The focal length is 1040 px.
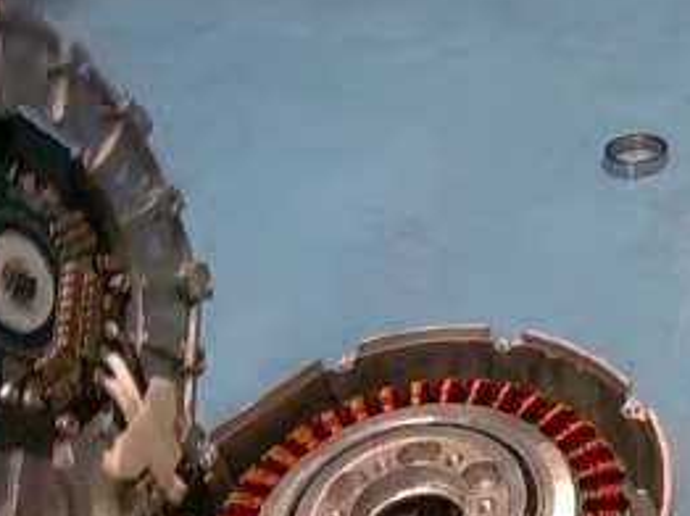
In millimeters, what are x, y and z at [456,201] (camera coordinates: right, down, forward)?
(36, -17, 334)

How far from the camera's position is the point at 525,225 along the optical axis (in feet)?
1.042

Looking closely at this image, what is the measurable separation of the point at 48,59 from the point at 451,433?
3.75 inches

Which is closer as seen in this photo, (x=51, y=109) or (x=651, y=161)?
(x=51, y=109)

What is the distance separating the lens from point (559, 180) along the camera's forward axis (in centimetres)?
33.2

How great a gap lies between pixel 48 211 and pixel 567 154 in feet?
0.649

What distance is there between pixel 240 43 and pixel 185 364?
28.3 centimetres

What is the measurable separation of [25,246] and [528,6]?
297mm

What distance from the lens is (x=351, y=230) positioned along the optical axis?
13.12 inches

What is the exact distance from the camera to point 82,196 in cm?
19.7

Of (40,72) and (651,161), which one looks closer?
(40,72)

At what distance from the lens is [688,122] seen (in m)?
0.344

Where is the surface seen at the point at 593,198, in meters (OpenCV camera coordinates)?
(0.077, -0.018, 0.320)

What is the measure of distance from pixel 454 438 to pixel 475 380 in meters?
0.018

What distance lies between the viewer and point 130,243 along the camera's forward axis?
0.201 m

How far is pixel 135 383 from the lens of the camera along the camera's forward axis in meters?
0.191

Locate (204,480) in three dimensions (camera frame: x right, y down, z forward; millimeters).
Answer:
(-26, 42, 195)

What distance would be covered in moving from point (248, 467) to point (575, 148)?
0.610 ft

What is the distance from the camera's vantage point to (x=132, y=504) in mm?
183

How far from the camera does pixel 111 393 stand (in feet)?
0.620
